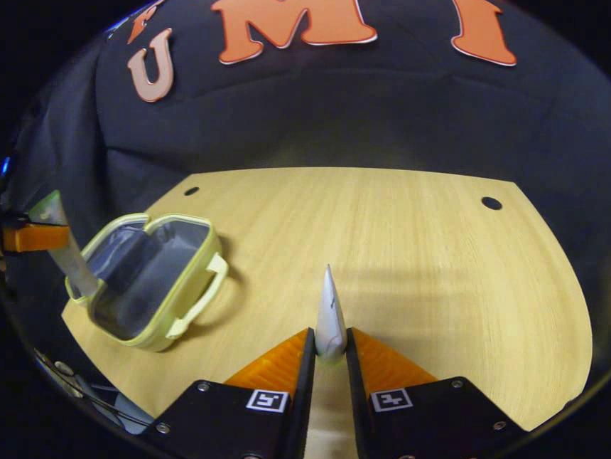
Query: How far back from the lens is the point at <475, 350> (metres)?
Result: 0.180 m.
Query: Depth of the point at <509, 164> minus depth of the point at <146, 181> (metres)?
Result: -0.272 m.
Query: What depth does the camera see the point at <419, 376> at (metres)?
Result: 0.071 m.
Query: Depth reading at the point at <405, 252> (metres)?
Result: 0.331 m.
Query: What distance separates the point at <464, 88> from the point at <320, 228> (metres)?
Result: 0.461 m.
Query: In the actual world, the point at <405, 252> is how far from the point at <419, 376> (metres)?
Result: 0.283 m.
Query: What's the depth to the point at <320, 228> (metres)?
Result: 0.417 m.
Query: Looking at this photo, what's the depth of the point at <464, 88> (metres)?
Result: 0.295 m.
